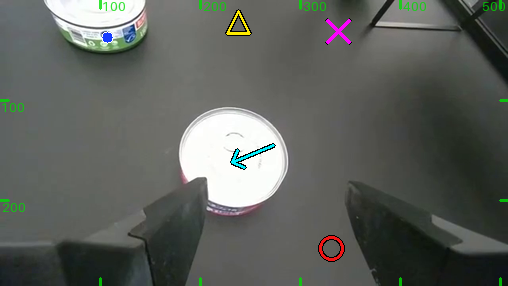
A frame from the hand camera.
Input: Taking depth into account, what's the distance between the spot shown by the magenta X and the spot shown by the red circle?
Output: Approx. 29.8 cm.
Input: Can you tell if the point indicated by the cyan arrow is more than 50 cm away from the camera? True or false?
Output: False.
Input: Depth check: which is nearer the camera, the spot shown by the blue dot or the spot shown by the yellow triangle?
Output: The spot shown by the blue dot.
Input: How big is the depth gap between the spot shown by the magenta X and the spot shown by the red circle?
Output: Approx. 15.1 cm.
